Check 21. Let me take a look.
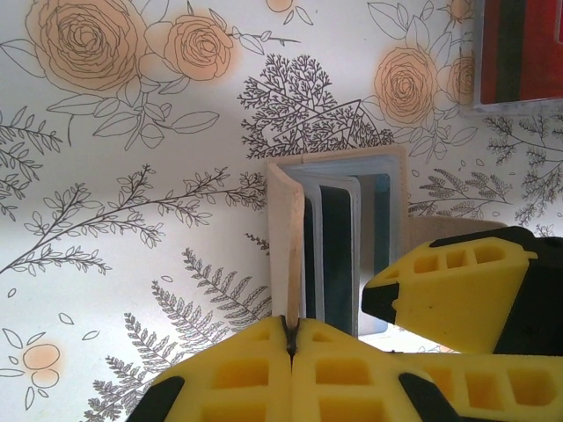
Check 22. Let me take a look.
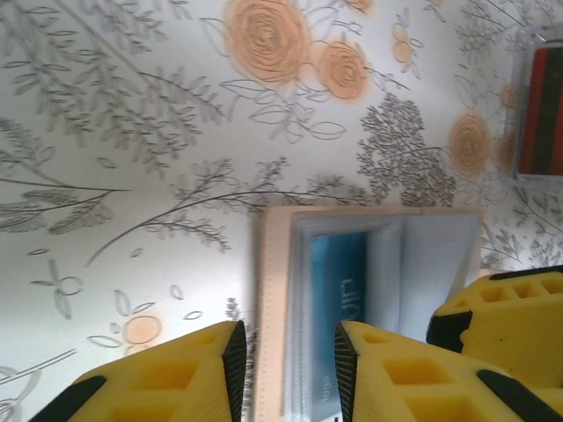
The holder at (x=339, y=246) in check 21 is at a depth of 6.5 in.
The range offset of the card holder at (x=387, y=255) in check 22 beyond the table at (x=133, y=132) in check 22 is 2.2 in.
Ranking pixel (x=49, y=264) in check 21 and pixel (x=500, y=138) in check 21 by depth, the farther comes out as pixel (x=500, y=138) in check 21.
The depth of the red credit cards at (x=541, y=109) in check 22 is 8.8 in.
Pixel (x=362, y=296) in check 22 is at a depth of 6.8 in.
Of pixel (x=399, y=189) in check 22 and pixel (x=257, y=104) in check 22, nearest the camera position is pixel (x=257, y=104) in check 22.
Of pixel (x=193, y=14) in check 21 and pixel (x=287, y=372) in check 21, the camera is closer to pixel (x=287, y=372) in check 21.
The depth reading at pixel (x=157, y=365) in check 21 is 6.2 in.
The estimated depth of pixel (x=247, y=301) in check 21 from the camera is 6.6 in.
